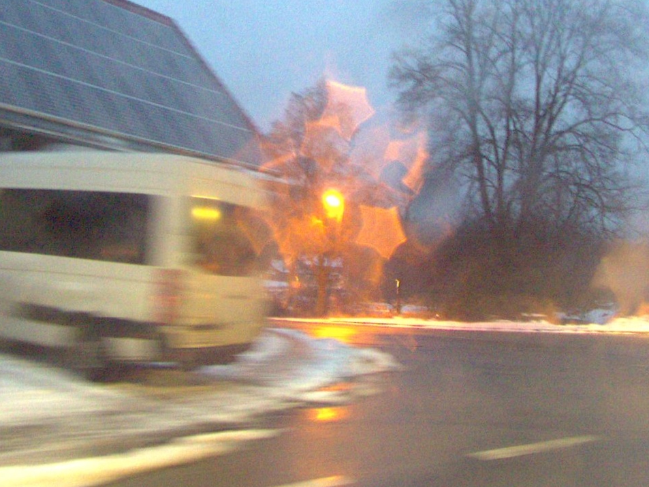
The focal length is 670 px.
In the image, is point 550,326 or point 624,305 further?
point 624,305

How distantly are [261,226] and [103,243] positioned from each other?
2.02 meters

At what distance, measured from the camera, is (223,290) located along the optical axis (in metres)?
7.78

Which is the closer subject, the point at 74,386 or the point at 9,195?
the point at 74,386

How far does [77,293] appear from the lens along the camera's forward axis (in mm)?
7589

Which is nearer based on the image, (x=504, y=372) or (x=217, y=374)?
(x=217, y=374)

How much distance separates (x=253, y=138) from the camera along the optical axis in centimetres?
1718

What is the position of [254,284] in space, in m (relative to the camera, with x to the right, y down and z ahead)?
(-0.89, 0.50, 8.42)

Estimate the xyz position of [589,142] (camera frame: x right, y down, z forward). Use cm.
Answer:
(1339, -487, 3460)

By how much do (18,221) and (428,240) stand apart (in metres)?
29.4

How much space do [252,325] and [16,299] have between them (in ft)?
9.51

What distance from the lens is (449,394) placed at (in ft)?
27.5

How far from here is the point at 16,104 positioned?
1142 cm

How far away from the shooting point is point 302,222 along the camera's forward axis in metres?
37.1

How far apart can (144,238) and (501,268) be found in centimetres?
2413

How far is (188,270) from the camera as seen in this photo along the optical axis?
7.28m

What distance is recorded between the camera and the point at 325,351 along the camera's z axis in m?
12.2

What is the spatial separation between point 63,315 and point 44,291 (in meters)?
0.41

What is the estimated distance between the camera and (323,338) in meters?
14.8

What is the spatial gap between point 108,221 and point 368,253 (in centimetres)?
3478

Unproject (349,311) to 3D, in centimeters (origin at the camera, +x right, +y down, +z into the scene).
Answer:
(135, 354, 3599)

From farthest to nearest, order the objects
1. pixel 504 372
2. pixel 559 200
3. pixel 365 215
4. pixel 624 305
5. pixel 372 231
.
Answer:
1. pixel 372 231
2. pixel 365 215
3. pixel 559 200
4. pixel 624 305
5. pixel 504 372

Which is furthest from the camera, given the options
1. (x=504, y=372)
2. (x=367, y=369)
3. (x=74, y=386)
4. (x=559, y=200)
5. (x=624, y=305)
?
(x=559, y=200)
